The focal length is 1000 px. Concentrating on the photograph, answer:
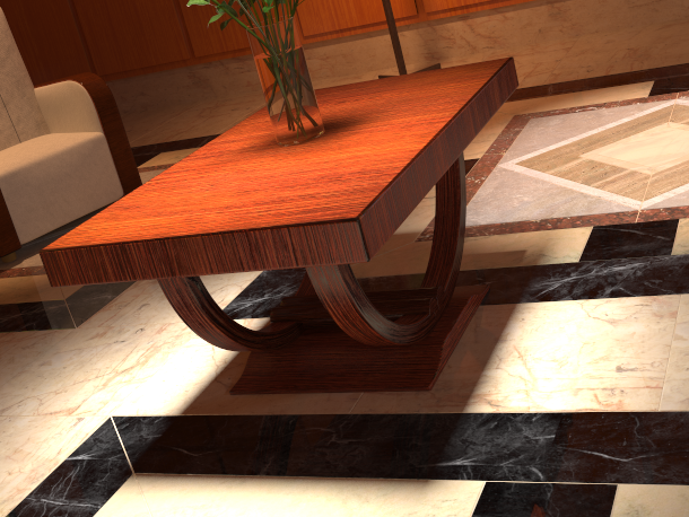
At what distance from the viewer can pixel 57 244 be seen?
2.05m

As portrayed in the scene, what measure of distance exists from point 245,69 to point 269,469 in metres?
4.60

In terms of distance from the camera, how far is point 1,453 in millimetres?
2464

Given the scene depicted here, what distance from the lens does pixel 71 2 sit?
260 inches

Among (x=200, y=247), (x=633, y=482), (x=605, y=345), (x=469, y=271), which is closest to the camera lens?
(x=633, y=482)

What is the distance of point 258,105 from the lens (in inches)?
232

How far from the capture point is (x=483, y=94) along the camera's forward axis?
2.42 m

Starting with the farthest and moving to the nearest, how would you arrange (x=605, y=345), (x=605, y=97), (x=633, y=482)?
1. (x=605, y=97)
2. (x=605, y=345)
3. (x=633, y=482)

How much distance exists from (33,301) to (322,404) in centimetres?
160

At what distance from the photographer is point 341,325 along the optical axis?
2.10 metres

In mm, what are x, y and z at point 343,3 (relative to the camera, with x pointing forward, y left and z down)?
(5863, 3, -1513)

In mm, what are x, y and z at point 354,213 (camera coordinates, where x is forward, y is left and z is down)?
(1750, -17, -78)

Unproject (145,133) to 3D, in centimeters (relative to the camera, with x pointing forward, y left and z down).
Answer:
(595, 119, -75)

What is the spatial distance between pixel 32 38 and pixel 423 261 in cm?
482

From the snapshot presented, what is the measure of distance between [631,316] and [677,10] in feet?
11.3

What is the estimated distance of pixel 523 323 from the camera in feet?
7.89

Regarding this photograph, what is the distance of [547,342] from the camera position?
2286mm

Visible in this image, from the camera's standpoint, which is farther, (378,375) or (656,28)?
(656,28)

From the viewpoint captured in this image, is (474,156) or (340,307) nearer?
(340,307)

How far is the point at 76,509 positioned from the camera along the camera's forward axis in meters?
2.13

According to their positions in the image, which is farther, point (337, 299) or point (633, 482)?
point (337, 299)

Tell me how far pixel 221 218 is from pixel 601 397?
833mm

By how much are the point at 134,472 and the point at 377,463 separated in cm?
56
